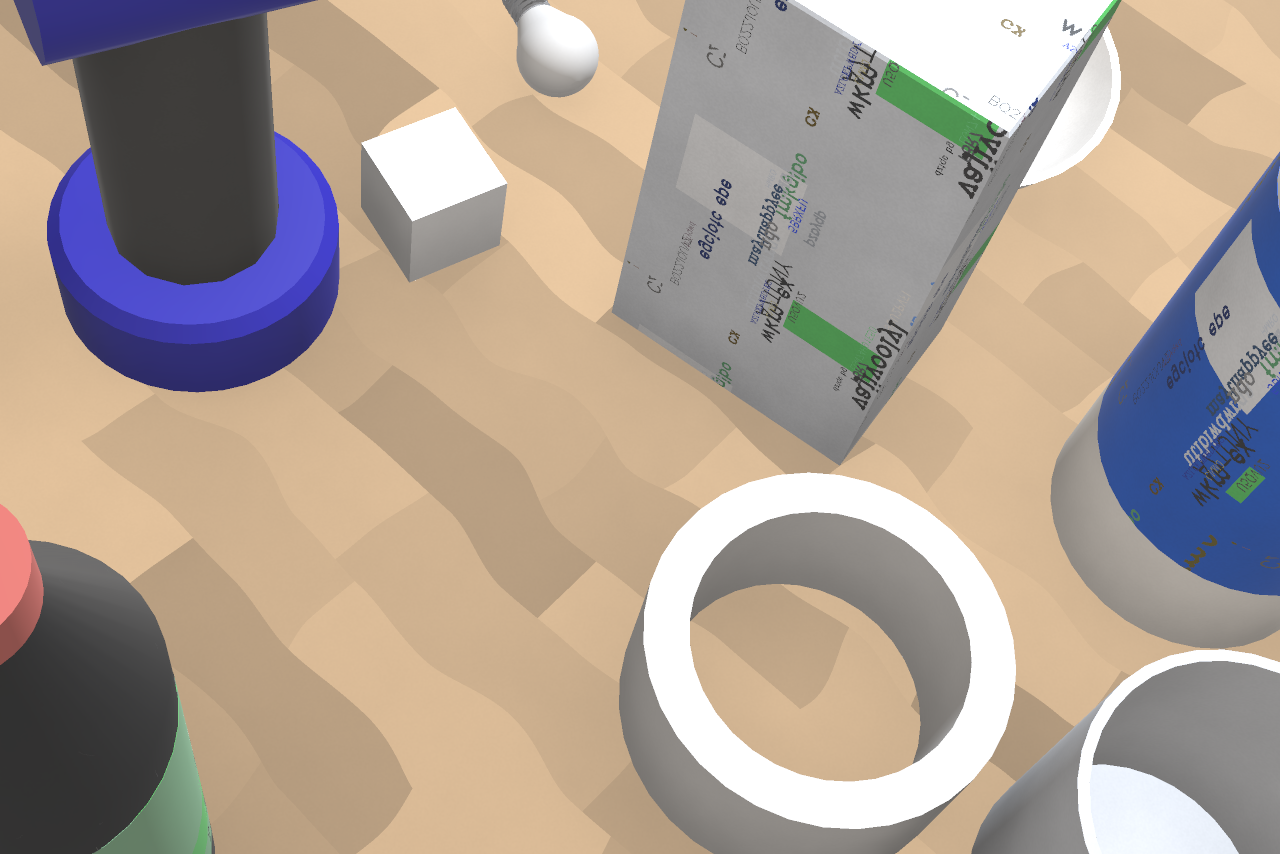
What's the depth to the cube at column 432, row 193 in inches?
20.7

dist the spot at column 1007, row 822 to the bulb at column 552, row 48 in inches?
11.3

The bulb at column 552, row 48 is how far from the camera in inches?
22.4

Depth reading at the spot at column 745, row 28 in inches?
16.7

